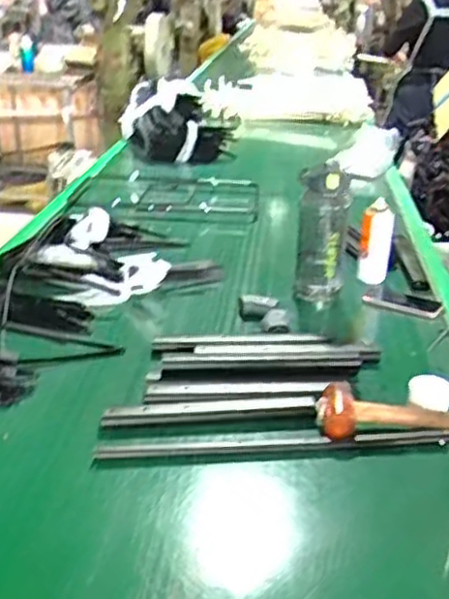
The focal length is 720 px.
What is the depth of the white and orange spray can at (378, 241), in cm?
162.7
